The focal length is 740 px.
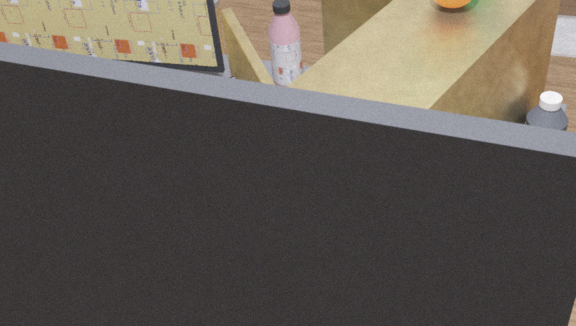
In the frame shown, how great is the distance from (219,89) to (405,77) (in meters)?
0.435

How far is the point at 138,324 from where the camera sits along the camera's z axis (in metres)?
0.657

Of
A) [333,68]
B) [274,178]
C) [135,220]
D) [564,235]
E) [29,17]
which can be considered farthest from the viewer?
[29,17]

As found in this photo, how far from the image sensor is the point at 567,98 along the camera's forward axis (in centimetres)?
269.5

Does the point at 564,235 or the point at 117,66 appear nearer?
the point at 564,235

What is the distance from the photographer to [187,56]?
1211mm

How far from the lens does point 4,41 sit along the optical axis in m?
1.286

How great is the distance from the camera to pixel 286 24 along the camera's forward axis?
4.119 feet

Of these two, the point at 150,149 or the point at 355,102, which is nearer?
the point at 355,102

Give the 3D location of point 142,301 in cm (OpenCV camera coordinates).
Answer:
(-12.4, 11.8, 62.9)

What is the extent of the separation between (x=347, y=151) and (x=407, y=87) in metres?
0.414

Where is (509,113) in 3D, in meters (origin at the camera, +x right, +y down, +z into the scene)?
(0.307, -0.069, 1.029)

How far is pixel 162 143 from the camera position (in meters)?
0.486

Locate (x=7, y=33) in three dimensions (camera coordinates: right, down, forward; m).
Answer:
(-0.482, -0.222, 1.273)

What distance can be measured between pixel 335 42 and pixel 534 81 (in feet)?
1.091

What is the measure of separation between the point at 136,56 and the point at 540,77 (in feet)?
2.107

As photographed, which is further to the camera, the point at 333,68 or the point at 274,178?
the point at 333,68

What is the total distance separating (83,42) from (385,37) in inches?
22.69

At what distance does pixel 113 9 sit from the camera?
1.185 metres

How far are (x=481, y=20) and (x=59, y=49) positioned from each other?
0.722 metres

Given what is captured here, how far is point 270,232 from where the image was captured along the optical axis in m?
0.505

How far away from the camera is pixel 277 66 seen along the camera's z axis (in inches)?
51.39

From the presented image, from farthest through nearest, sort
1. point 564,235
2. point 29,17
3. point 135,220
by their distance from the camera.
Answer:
point 29,17 > point 135,220 > point 564,235
